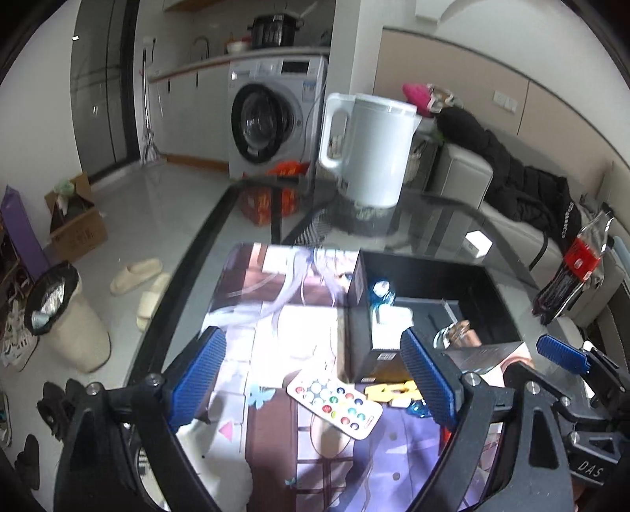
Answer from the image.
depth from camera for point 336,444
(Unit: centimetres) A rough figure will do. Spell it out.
sixteen centimetres
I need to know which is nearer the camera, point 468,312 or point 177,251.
point 468,312
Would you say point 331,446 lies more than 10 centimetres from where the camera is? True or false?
true
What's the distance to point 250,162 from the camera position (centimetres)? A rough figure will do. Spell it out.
one hundred twenty-eight centimetres
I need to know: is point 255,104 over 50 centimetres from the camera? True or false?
true
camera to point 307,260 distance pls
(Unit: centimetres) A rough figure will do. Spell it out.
thirty-four centimetres
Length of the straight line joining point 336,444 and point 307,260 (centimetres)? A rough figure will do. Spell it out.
twenty-four centimetres
